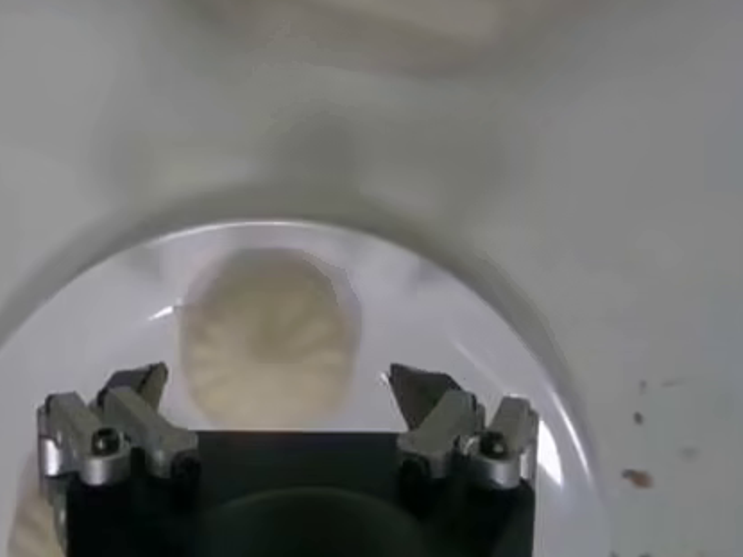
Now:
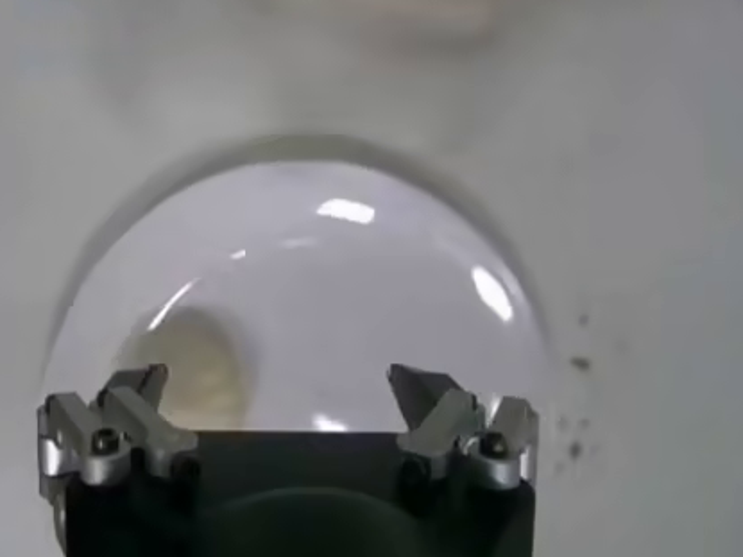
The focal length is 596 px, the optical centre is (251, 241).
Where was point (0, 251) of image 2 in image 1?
out of view
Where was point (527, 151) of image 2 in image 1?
[555, 200]
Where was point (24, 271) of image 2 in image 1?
out of view
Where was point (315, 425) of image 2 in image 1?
out of view
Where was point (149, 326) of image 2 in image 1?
hidden
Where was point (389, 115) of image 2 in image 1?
[378, 157]
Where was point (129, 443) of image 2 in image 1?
on the gripper
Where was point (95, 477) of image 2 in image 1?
on the gripper
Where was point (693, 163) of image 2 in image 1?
out of view
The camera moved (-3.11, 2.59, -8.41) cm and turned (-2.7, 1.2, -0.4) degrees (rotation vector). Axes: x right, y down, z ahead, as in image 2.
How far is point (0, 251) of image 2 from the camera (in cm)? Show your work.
Match in image 1: out of view, so can't triangulate
Depth: about 37.3 cm
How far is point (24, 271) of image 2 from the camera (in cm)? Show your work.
Match in image 1: out of view, so can't triangulate
Depth: about 37.3 cm
